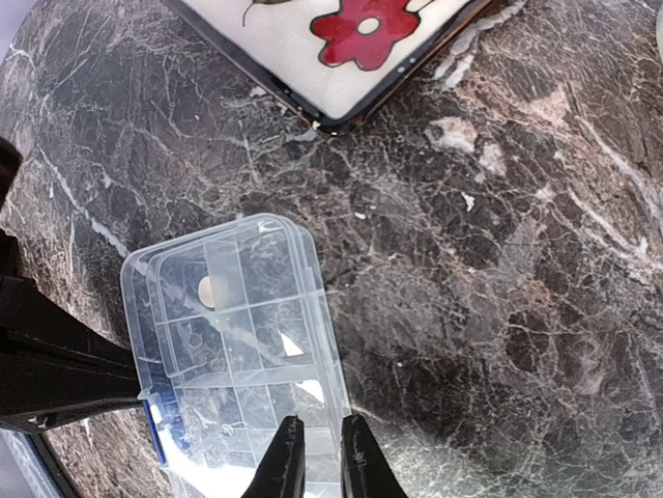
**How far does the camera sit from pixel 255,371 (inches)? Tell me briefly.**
About 5.0 inches from the camera.

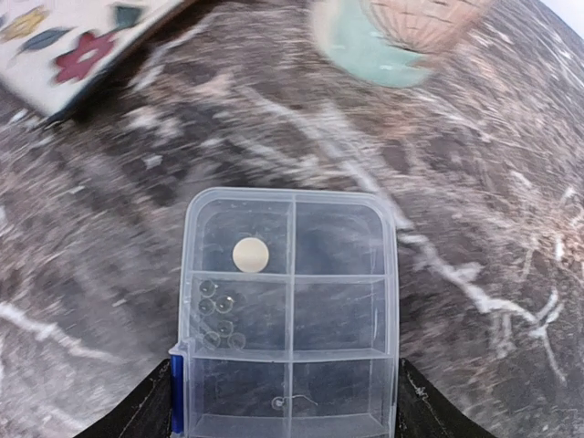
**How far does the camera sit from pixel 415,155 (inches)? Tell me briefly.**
About 5.1 inches from the camera.

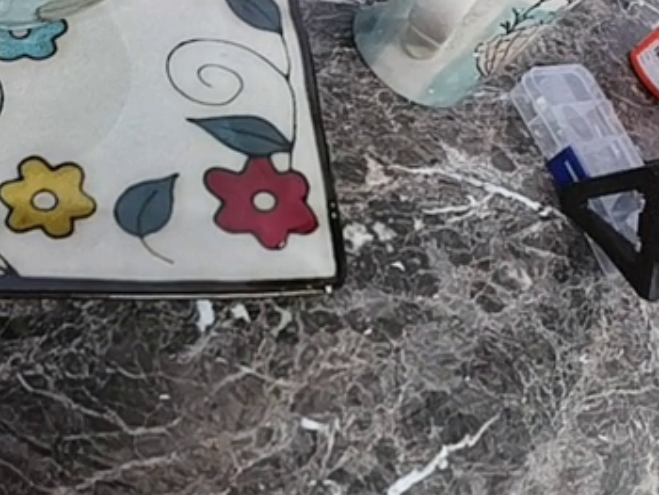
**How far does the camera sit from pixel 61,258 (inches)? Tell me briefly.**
About 7.7 inches from the camera.

